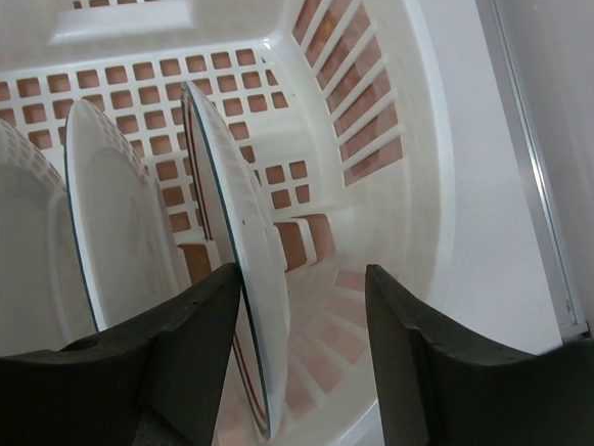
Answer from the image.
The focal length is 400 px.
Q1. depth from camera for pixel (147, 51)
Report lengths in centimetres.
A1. 33.9

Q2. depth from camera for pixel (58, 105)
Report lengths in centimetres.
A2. 32.6

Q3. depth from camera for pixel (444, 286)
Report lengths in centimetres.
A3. 20.5

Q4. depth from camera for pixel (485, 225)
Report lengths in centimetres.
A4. 39.5

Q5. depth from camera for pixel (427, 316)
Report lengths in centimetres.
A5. 9.2

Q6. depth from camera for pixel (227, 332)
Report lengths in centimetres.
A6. 13.4

